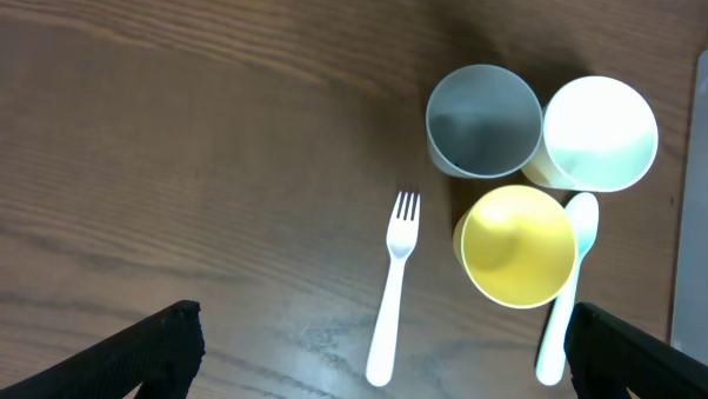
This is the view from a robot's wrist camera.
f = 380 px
**Question:** Would the centre of the photo get closer to the grey cup if the grey cup were nudged slightly leftward?
**Answer:** yes

**Question:** Would a small move of the gripper to the camera's right take it farther from the grey cup?
**Answer:** no

